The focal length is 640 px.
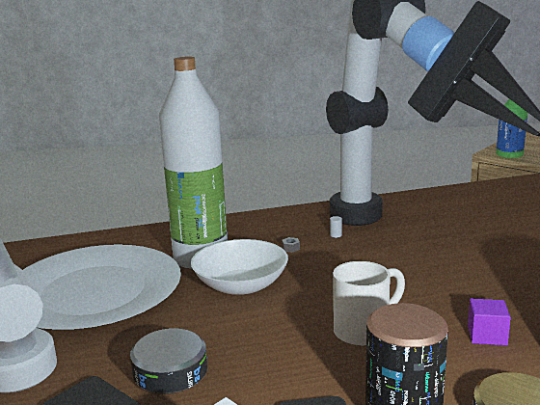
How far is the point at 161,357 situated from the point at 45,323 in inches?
8.06

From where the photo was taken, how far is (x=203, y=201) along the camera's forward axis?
37.05 inches

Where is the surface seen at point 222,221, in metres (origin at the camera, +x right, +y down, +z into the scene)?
(-0.073, 0.029, 0.976)

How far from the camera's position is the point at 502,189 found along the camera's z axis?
1.25 meters

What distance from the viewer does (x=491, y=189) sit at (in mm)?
1250

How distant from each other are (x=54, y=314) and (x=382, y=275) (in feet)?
1.42

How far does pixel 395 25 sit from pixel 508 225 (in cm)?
41.0

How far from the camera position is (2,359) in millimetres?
704

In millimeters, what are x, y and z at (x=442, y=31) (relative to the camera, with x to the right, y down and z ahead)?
(222, -221, 845)

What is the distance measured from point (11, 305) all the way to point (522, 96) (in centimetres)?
62.6

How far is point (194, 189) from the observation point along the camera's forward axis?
0.93 meters

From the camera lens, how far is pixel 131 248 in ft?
3.35

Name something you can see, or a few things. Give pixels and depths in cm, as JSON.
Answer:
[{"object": "plate", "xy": [101, 284], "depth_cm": 92.9}, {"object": "cube", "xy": [489, 321], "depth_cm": 75.6}, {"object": "can", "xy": [169, 361], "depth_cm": 69.2}]

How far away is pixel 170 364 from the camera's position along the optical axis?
687mm

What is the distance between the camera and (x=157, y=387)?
2.255ft
